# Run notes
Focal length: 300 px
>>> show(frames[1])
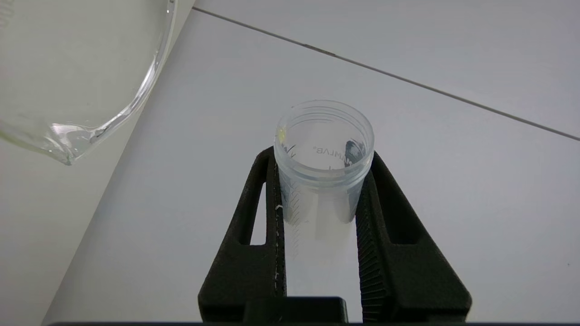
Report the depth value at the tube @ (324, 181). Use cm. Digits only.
12.8
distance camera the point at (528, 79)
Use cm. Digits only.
42.6
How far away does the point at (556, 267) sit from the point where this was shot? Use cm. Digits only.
36.8
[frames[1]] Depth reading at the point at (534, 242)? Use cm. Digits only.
37.2
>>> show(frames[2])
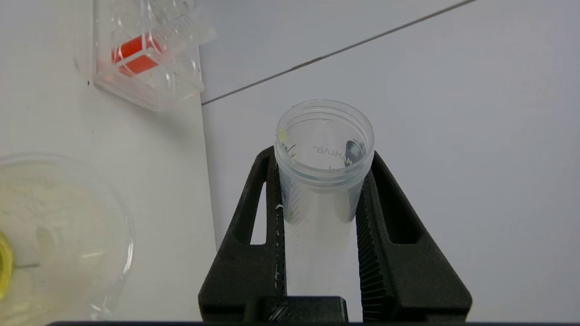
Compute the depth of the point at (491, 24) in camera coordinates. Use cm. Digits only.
33.2
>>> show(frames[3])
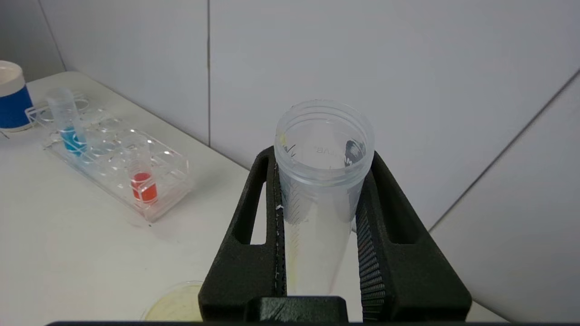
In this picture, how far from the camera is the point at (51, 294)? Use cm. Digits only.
33.1
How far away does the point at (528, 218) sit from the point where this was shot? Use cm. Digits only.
33.5
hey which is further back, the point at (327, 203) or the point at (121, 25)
point at (121, 25)
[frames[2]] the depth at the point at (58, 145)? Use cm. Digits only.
23.9
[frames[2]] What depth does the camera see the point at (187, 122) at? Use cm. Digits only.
41.2
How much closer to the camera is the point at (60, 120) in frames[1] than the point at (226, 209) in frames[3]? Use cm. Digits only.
24.7
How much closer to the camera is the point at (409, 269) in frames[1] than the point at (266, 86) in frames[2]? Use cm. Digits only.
32.9
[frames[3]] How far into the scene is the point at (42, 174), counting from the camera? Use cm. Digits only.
43.9
